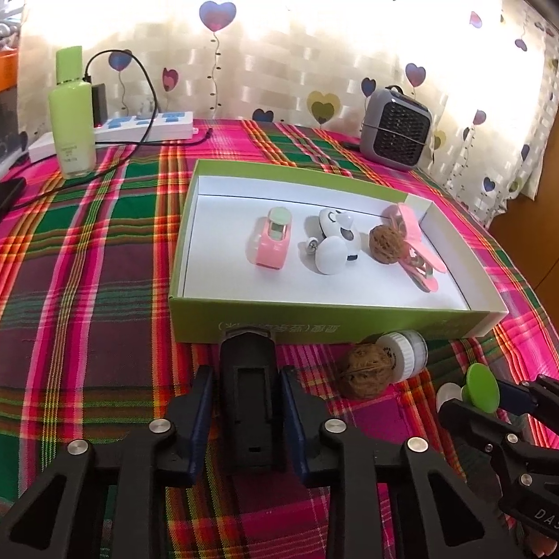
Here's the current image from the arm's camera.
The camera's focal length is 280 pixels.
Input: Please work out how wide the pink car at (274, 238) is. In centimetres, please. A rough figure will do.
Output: Roughly 2 cm.
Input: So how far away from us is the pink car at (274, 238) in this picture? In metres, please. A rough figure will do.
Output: Maybe 0.17 m.
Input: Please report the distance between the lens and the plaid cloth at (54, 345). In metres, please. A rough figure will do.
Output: Maybe 0.13 m.
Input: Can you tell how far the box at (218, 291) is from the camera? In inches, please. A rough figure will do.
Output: I'd say 6 in.
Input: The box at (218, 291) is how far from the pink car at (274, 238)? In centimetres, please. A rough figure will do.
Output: That's roughly 5 cm.
